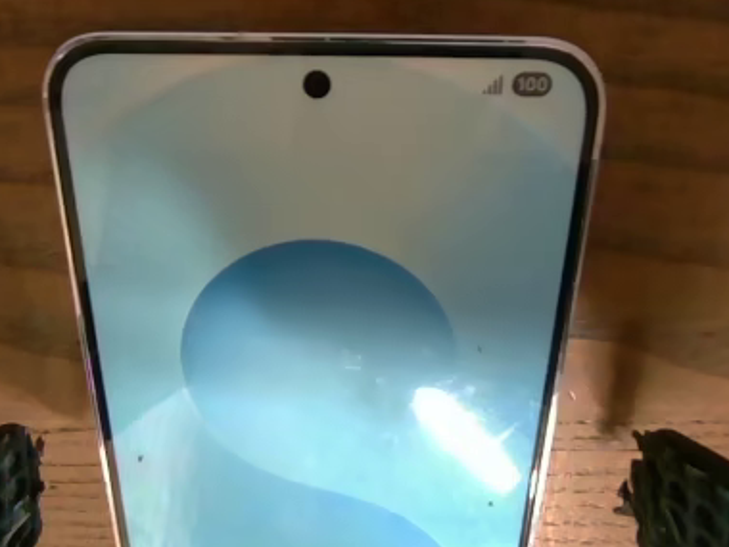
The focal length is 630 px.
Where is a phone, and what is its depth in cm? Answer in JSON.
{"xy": [325, 185], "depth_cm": 8.1}
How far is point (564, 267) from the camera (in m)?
0.084
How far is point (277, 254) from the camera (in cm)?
8.5
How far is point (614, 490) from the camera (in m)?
0.109
